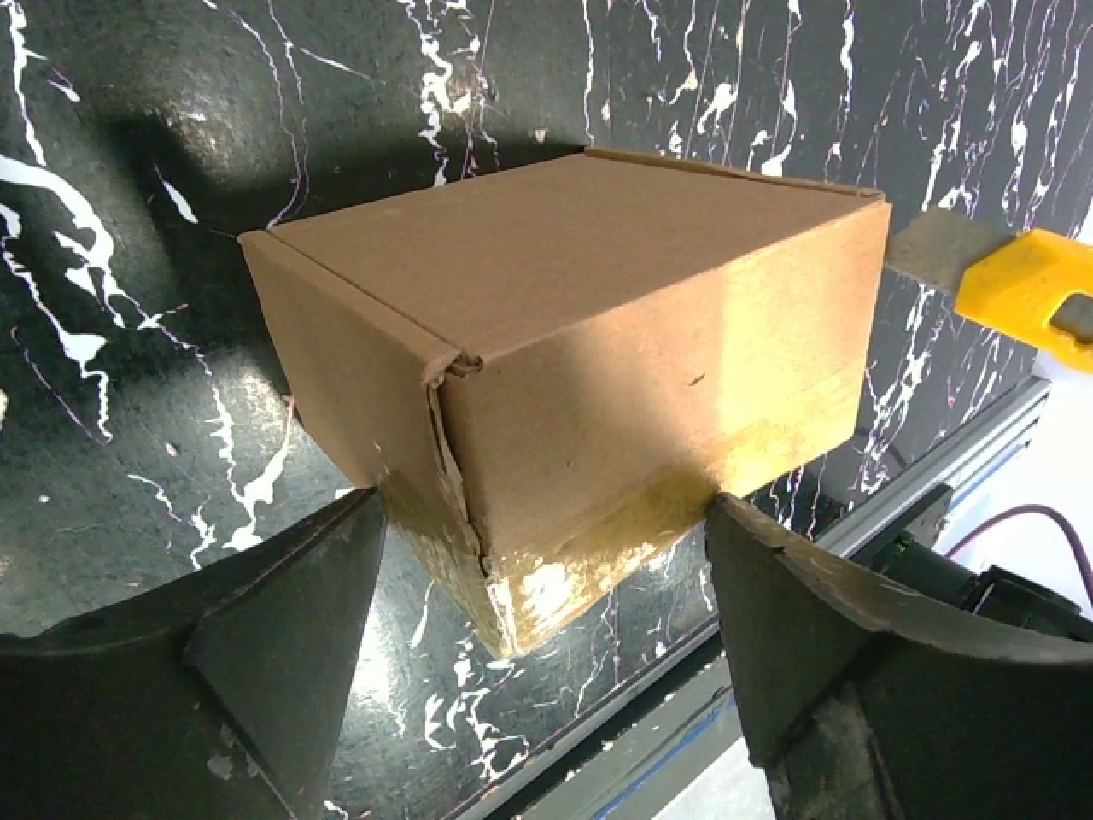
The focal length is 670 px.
Grasp planning: width of the box (cm)? A rough figure will do. Answer in JSON. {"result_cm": 13}
From the camera's point of view, which is nearer: the box or the yellow utility knife? Answer in JSON. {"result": "box"}
